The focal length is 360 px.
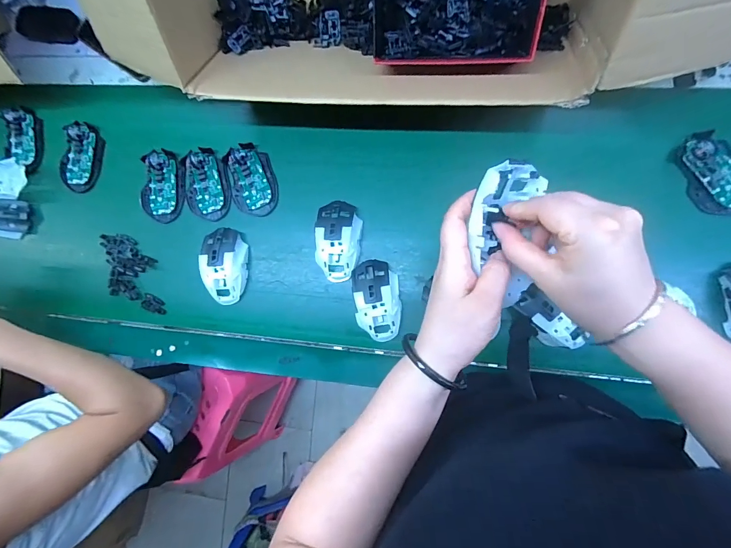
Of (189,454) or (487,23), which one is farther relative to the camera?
(189,454)

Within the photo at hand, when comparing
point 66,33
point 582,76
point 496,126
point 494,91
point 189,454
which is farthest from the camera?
point 189,454

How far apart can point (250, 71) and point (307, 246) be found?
260mm

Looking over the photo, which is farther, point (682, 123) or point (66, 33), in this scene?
point (66, 33)

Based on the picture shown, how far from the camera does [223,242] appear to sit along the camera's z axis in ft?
1.814

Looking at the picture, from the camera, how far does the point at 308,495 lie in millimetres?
302

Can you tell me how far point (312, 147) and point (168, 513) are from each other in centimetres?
161.4

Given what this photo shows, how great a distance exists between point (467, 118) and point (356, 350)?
0.372 meters

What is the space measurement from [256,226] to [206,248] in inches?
3.19

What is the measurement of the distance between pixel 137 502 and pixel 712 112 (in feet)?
6.253

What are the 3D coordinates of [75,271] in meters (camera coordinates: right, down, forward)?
(-0.495, -0.005, 0.620)

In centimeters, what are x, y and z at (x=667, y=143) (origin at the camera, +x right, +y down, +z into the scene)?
(41.0, -17.7, 49.3)

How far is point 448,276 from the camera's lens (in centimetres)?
27.0

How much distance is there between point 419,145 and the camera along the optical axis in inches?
21.20

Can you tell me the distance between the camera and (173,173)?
0.596 metres

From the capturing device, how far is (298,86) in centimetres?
50.1

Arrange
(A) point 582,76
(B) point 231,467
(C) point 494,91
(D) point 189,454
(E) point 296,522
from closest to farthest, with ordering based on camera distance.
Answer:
(E) point 296,522
(A) point 582,76
(C) point 494,91
(D) point 189,454
(B) point 231,467

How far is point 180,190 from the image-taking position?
59.2 cm

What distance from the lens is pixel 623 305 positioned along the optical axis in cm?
22.2

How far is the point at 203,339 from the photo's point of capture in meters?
0.578

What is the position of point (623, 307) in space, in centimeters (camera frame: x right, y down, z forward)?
(15.8, 2.1, 22.3)

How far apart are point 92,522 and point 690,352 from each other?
83.7 centimetres

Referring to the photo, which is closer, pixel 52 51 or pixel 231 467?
pixel 52 51
